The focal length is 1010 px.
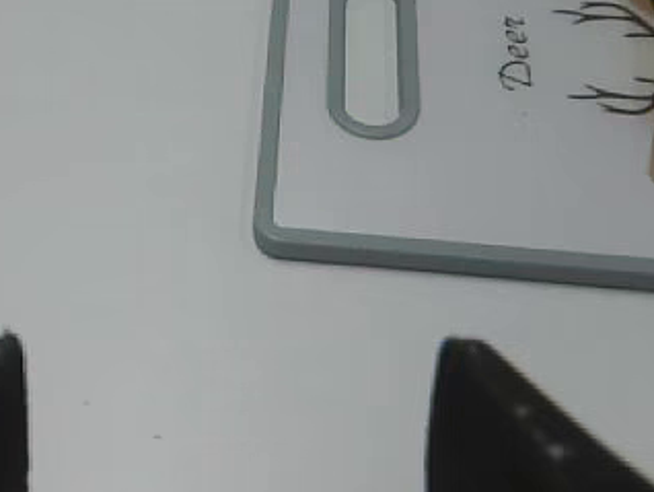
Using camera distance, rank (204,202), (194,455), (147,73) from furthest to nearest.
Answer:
(147,73) > (204,202) > (194,455)

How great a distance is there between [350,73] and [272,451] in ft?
0.600

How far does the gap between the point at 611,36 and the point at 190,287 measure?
0.765ft

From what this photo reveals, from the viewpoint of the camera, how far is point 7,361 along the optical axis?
0.355ft

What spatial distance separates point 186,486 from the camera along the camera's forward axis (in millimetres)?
347

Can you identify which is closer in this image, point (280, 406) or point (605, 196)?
point (280, 406)

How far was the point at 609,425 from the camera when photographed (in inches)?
14.73

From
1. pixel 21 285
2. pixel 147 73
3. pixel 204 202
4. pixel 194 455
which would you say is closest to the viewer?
pixel 194 455

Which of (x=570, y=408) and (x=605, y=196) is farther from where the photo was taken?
(x=605, y=196)

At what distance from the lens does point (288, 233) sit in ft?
1.310

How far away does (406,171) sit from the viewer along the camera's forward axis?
42.5cm

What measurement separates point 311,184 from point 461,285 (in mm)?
72

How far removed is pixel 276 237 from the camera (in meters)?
0.398

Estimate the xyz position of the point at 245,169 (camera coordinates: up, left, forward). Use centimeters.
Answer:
(3.2, 3.4, 42.6)

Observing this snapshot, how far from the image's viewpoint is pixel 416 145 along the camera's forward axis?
1.423 feet

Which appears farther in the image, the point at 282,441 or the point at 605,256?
the point at 605,256

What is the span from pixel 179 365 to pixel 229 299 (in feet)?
0.109

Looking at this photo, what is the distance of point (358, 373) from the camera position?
37.6cm

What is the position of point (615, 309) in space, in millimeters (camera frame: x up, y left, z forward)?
(-23, -107, 401)

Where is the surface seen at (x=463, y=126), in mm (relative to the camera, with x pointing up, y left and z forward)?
(52, -59, 442)

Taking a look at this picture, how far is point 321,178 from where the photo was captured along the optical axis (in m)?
0.419

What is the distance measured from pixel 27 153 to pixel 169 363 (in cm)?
11.9

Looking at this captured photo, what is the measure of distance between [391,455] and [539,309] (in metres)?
0.084
